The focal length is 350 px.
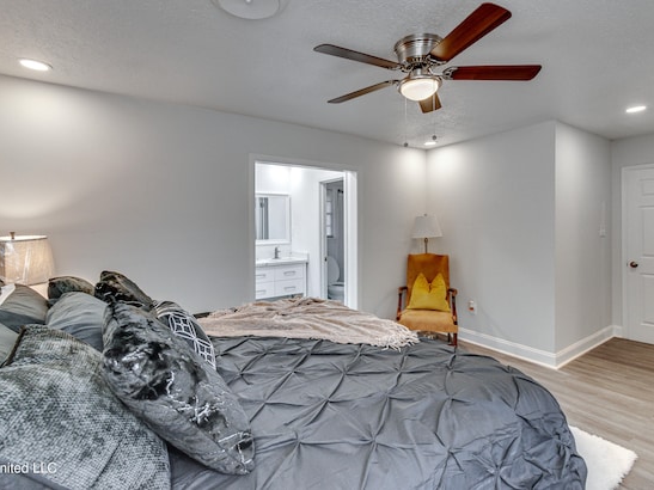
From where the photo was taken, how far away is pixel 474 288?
422cm

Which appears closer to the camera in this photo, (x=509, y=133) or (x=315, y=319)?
(x=315, y=319)

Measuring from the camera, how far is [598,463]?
2016 millimetres

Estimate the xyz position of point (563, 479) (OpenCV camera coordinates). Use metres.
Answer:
(1.01, 1.00, 1.45)

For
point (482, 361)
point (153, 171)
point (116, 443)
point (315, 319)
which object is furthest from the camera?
point (153, 171)

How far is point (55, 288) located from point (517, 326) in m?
4.07

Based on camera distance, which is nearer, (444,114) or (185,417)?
(185,417)

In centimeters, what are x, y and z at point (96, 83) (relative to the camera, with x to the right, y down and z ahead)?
(-169, -119, 264)

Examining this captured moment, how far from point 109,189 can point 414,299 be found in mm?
3268

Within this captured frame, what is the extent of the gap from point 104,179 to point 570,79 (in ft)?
11.9

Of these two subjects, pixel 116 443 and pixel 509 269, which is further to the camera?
pixel 509 269

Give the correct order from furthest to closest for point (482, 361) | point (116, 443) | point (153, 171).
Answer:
point (153, 171) > point (482, 361) > point (116, 443)

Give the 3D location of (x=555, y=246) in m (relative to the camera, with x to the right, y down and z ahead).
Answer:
(2.29, 0.02, 3.41)

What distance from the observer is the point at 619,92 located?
2.73m

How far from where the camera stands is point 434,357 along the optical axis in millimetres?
1752

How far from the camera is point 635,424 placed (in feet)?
7.93

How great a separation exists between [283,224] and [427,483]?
5332 mm

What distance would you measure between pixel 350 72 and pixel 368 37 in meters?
0.46

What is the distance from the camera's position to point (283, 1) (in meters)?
1.65

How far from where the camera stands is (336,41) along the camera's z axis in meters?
2.01

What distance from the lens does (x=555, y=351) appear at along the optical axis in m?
3.45

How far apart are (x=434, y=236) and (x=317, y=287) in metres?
2.19

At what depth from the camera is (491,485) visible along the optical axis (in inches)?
47.2
